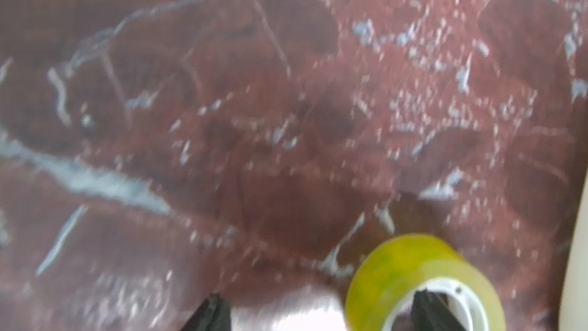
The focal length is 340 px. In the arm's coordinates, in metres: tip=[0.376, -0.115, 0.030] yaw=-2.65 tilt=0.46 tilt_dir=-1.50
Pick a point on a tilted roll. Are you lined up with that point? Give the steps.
Tilted roll: at (402, 263)
Going straight down, the gripper lands at: (313, 281)
Error right in the picture ≈ 0.026 m
Error up in the picture ≈ 0.008 m
Picture right, in the arm's axes = (cos(yaw), sin(yaw)) = (cos(-2.65), sin(-2.65)) = (-0.882, -0.472)
Picture up, in the arm's axes = (-sin(yaw), cos(yaw)) = (0.472, -0.882)
Move = error right × picture right + error up × picture up = 0.026 × (-0.882, -0.472) + 0.008 × (0.472, -0.882) = (-0.019, -0.019) m
New position = tip + move = (0.376, -0.115) + (-0.019, -0.019) = (0.357, -0.134) m
Distance to move = √((-0.019)² + (-0.019)²) = 0.027 m
Lined up (within 0.02 m)? 0.027 ≥ 0.02, so no
